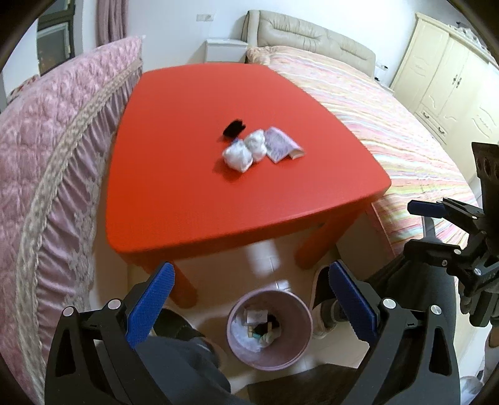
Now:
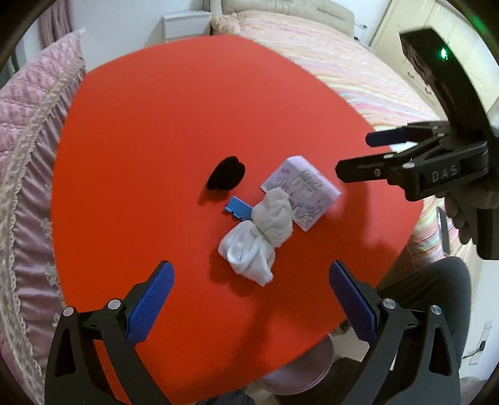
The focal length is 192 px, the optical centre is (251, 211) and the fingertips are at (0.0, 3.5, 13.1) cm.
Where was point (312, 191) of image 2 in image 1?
[283, 142]
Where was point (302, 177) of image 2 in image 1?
[279, 135]
